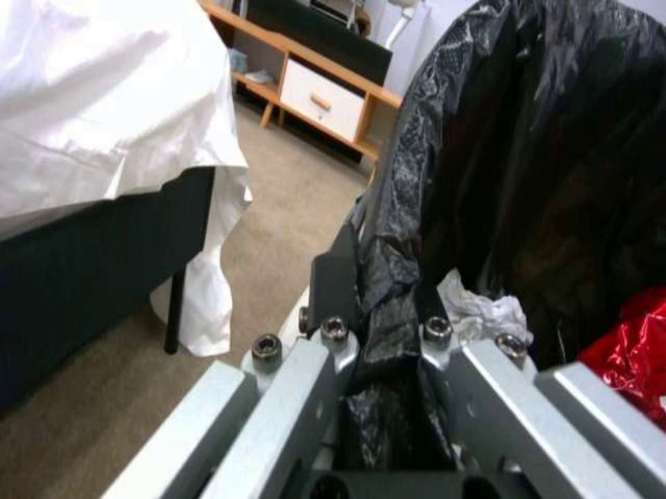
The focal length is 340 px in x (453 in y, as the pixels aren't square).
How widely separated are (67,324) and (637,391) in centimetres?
56.3

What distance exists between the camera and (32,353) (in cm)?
39.6

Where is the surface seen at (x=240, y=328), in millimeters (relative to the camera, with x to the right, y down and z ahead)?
(-237, 155, 860)

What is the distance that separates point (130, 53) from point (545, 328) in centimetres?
45.3

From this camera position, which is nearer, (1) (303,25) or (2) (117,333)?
(2) (117,333)

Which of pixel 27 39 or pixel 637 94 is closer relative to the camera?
pixel 637 94

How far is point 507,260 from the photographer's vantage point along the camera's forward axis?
218 mm

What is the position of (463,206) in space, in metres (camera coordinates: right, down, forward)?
(0.075, -0.018, 0.194)

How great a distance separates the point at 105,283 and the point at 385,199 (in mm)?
487

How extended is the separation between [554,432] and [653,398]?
16.5cm

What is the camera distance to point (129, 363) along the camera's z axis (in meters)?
0.685

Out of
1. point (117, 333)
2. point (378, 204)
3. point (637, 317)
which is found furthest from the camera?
point (117, 333)

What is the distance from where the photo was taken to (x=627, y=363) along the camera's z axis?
0.582 ft

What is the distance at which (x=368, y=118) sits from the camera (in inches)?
77.95

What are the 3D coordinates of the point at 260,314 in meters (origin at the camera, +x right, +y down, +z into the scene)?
(-0.198, 0.137, 0.923)

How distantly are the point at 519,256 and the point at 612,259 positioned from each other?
0.052m

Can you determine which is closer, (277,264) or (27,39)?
(27,39)

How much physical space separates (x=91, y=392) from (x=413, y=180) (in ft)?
2.380

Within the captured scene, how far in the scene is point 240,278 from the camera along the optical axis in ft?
3.262

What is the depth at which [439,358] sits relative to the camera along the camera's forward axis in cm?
9.2

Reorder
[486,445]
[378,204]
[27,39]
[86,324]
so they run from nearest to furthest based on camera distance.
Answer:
[486,445] → [378,204] → [27,39] → [86,324]

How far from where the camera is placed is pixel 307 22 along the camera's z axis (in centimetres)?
210.3

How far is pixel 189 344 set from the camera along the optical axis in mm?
746
